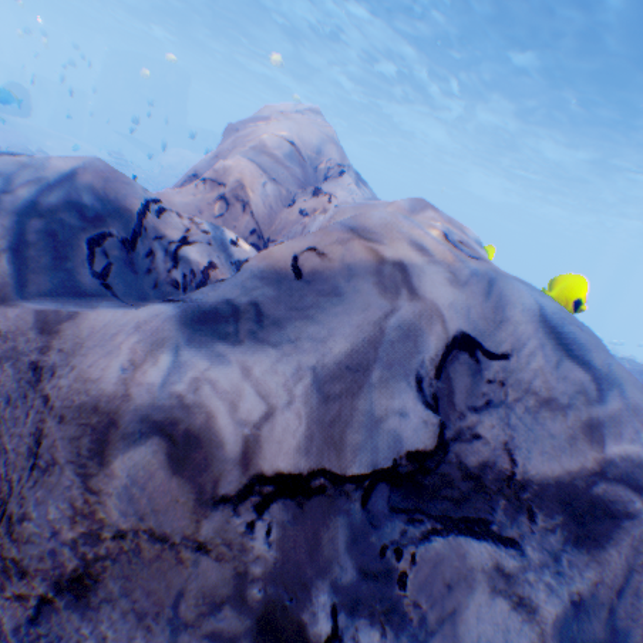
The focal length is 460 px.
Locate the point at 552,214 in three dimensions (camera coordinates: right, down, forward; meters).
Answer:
(27.93, -12.80, 55.25)

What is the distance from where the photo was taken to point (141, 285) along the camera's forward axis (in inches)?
114

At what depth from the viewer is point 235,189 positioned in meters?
5.37

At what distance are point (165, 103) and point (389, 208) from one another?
154 feet

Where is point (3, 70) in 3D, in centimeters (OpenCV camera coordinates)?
(-3067, -2408, 4580)

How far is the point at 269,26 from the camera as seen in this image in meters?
28.7

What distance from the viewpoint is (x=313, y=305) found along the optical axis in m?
2.12

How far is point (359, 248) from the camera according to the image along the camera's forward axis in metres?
2.40

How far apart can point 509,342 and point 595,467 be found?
67 centimetres

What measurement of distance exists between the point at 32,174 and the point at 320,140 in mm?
4718

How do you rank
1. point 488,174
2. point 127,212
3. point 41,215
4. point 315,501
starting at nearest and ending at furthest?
point 315,501 → point 41,215 → point 127,212 → point 488,174

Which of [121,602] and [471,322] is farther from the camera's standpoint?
[471,322]

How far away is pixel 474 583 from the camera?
5.69 ft

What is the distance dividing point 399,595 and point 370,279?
1371 millimetres

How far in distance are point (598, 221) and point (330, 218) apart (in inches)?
2139

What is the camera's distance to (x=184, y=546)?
152cm

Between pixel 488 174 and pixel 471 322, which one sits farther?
pixel 488 174

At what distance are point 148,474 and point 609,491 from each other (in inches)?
74.4

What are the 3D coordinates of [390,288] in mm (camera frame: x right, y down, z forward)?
(332, -154, 2188)

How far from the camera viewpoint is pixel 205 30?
3507cm

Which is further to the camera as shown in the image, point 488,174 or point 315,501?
point 488,174

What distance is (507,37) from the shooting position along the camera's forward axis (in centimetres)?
1890

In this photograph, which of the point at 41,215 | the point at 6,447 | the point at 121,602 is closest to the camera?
the point at 121,602
